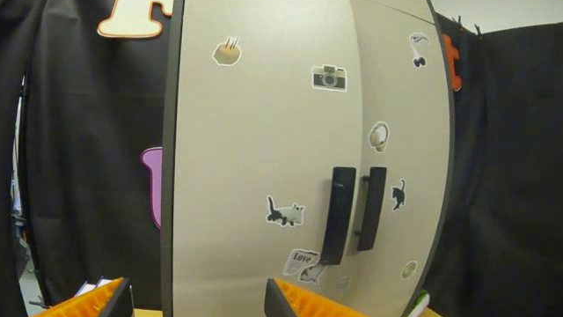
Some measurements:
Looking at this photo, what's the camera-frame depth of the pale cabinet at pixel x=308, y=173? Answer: Along the camera's viewing axis, the pale cabinet at pixel x=308, y=173 is 0.347 m out.
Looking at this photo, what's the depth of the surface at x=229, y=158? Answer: Along the camera's viewing axis, the surface at x=229, y=158 is 0.337 m out.
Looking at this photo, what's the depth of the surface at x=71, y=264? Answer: Along the camera's viewing axis, the surface at x=71, y=264 is 0.554 m out.
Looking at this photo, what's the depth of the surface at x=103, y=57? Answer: Along the camera's viewing axis, the surface at x=103, y=57 is 0.561 m out.
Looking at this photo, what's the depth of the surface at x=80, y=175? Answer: Along the camera's viewing axis, the surface at x=80, y=175 is 0.570 m out.
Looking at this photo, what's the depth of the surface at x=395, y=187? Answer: Along the camera's viewing axis, the surface at x=395, y=187 is 0.419 m out.
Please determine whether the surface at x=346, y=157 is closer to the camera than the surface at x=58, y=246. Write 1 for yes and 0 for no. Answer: 1
